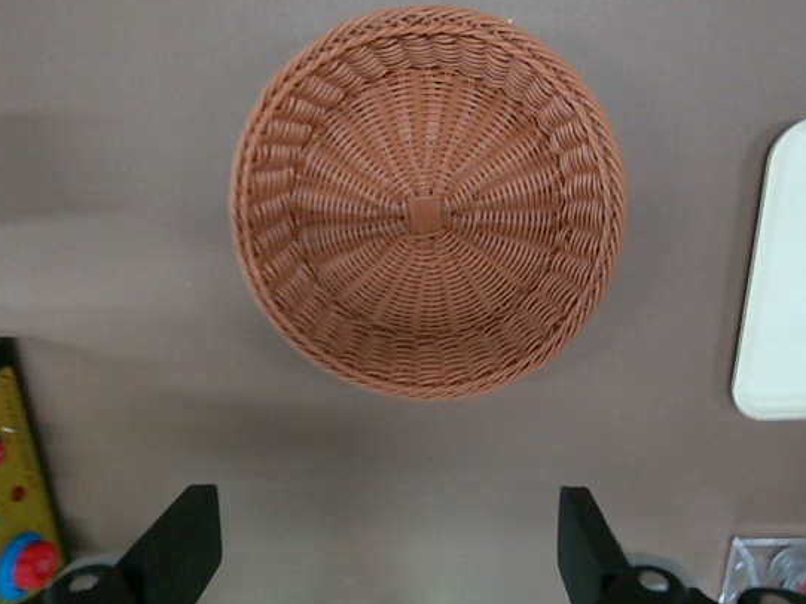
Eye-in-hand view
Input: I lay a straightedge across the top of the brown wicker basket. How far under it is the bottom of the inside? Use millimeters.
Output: 44 mm
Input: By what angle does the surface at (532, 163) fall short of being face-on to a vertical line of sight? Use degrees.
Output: 6°
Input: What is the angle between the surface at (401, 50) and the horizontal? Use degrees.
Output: 66°
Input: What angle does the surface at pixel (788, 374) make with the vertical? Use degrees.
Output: 90°
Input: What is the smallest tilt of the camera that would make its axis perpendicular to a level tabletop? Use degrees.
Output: 20°
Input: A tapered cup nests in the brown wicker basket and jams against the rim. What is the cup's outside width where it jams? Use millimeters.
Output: 272 mm
